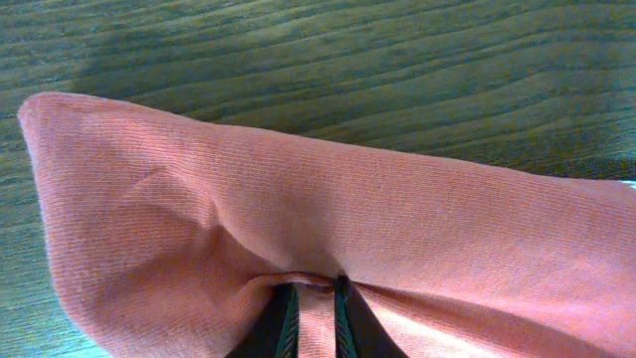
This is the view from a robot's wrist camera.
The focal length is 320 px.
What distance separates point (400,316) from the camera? ~9.8cm
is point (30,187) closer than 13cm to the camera yep
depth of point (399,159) ~8.6cm
